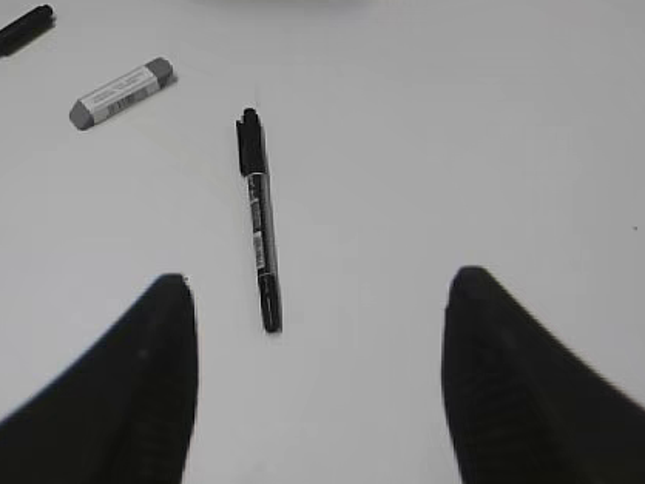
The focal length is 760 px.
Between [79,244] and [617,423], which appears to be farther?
[79,244]

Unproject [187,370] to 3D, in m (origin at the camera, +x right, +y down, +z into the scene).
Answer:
(-0.020, 0.019, 0.113)

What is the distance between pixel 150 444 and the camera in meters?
0.10

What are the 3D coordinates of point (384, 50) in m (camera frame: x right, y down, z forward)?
(0.040, -0.123, 0.476)

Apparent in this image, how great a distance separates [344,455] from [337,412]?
0.062 feet

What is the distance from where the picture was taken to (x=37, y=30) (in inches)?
18.78

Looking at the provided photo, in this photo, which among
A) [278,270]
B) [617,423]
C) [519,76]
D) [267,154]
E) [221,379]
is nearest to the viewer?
[617,423]

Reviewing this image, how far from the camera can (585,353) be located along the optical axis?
36.6 centimetres

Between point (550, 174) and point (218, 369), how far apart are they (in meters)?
0.21

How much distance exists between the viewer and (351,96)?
1.490 ft

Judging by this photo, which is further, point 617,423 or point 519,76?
point 519,76

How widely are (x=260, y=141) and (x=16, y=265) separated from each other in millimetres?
142

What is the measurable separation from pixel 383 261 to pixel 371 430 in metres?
0.09

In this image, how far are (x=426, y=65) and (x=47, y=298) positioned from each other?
260 mm

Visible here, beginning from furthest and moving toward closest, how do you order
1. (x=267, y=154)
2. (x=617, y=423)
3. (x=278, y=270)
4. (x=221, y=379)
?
(x=267, y=154), (x=278, y=270), (x=221, y=379), (x=617, y=423)

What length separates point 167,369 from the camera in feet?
0.33

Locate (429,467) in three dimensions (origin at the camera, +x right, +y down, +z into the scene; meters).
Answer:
(0.046, 0.097, 0.337)

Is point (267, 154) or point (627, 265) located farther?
point (267, 154)

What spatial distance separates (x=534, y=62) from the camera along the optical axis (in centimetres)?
47.2

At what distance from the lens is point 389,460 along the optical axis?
1.110 ft

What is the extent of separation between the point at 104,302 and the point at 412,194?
0.17 meters

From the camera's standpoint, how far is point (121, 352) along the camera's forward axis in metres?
0.09

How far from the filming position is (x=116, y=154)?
426mm
